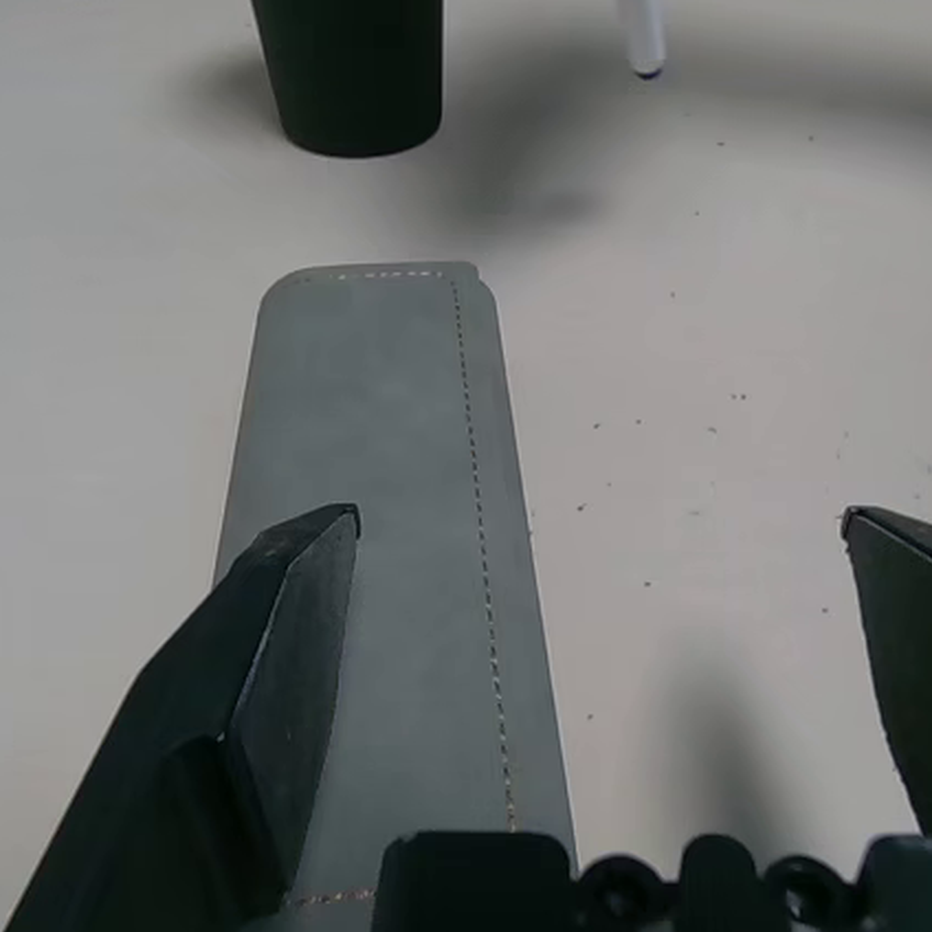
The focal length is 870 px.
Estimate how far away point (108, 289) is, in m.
0.247
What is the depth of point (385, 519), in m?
0.158
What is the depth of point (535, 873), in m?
0.062
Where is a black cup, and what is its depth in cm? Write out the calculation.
Location: (359, 53)
Endpoints: (264, 56), (440, 56)
Span in pixels = 440 - 264 = 176 px
Physical span ≈ 5.9 cm
Distance = focal length × physical span / span in pixels = 870 × 5.9 / 176 = 29.2 cm
